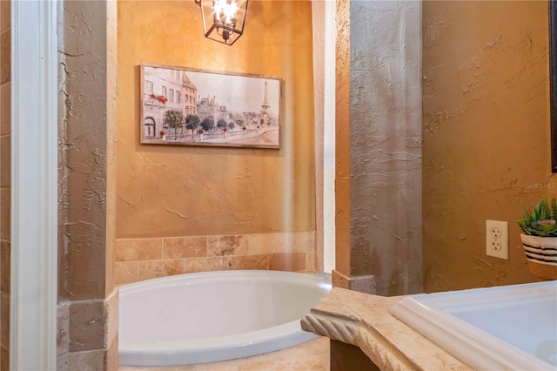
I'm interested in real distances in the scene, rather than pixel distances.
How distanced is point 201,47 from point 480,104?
68.5 inches

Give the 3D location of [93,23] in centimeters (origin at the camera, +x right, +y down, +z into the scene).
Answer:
(-49, -43, 75)

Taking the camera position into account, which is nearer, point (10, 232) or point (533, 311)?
point (533, 311)

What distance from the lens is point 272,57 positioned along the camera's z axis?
2123mm

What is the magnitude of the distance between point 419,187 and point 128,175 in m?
1.70

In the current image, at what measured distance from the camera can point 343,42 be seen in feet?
3.39

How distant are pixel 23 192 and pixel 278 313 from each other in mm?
1506

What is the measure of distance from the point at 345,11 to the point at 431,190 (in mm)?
724

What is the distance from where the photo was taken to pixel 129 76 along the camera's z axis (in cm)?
184

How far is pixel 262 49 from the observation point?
2.10 m

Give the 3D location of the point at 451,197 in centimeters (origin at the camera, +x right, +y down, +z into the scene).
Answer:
(60, 4, 99)

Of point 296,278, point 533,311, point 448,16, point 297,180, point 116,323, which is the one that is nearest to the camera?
point 533,311

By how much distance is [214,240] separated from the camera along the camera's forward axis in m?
1.96

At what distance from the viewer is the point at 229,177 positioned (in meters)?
2.03

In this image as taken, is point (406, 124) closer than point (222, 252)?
Yes

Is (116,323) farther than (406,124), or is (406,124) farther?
(406,124)

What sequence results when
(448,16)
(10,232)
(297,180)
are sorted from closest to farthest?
(10,232) → (448,16) → (297,180)

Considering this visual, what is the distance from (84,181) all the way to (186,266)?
126 cm

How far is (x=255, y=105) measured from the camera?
6.79 ft

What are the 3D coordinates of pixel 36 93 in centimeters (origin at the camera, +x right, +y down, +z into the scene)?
(-61, -23, 71)

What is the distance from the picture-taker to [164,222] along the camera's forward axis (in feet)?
6.21

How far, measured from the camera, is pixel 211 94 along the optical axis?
6.50 feet

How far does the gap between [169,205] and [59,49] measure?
50.6 inches
